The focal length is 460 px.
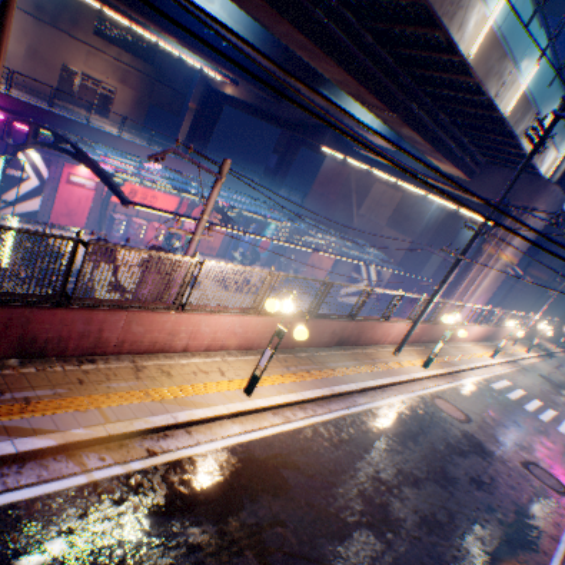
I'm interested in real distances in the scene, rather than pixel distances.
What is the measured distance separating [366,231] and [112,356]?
1546 inches

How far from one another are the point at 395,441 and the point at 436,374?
25.1 feet

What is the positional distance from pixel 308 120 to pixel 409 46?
21.0 meters

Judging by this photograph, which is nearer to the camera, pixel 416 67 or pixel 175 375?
pixel 175 375

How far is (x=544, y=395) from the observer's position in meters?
25.5

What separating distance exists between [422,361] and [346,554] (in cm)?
1323

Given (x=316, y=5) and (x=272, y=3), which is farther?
(x=316, y=5)

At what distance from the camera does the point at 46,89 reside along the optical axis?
45.7 meters

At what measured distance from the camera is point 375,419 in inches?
479

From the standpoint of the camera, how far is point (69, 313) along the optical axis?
720 centimetres

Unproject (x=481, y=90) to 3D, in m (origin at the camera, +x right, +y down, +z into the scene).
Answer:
(6.89, -6.61, 18.86)

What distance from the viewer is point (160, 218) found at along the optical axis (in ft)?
121

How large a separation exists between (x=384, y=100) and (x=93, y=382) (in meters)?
17.5

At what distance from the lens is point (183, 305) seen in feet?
29.9

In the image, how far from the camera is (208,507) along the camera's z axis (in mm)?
6289

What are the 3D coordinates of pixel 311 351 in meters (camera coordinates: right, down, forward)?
(0.81, 2.16, 14.00)

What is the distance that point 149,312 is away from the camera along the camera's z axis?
28.1ft

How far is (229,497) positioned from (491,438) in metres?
11.4

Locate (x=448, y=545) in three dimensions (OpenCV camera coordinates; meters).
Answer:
(3.09, 4.96, 8.45)

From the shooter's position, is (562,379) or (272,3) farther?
(562,379)

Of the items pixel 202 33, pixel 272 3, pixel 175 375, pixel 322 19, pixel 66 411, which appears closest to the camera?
pixel 66 411

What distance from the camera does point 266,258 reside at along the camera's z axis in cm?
4956

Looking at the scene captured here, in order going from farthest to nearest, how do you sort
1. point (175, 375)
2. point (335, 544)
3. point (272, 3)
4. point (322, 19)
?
1. point (322, 19)
2. point (272, 3)
3. point (175, 375)
4. point (335, 544)
